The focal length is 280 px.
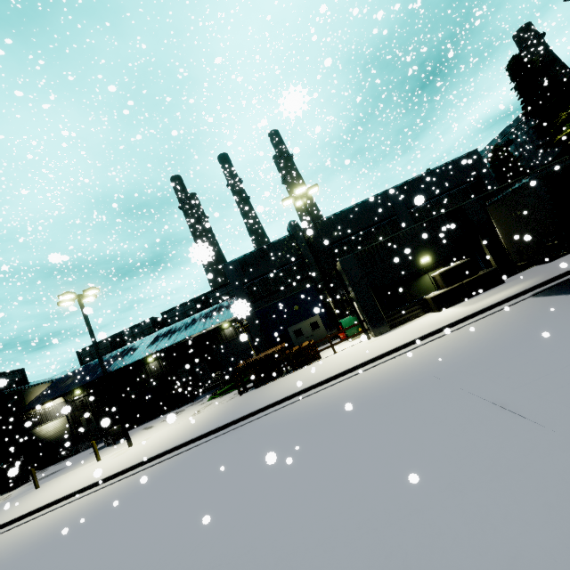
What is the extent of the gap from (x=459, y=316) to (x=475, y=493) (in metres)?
10.3

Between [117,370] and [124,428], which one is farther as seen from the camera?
[117,370]

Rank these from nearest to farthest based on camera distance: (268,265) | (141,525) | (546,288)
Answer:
1. (141,525)
2. (546,288)
3. (268,265)

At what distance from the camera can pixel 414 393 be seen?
759 cm

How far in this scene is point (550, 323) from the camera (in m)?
8.11

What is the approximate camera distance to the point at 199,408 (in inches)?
818

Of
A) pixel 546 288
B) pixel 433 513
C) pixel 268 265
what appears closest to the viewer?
pixel 433 513

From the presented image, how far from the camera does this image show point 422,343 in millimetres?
11680

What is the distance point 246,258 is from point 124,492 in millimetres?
18594

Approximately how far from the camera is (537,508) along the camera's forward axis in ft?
10.6

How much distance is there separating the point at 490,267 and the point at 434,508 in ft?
54.9

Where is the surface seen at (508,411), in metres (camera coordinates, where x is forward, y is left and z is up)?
(5.15, -4.05, -2.28)

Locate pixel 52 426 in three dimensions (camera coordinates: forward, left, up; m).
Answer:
(30.45, 24.79, -15.08)

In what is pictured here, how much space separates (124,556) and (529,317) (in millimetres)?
12818

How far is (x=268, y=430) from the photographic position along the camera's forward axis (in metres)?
9.81

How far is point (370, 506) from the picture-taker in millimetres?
4352

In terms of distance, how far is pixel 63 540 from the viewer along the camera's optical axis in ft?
27.4

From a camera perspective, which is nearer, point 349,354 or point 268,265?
point 349,354

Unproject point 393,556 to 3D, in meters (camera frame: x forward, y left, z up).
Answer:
(3.42, -1.30, -3.26)

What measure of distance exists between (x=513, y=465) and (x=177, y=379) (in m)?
33.3

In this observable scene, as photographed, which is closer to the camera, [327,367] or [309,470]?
[309,470]

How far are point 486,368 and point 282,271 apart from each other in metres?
19.5

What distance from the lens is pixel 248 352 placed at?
32.4 m
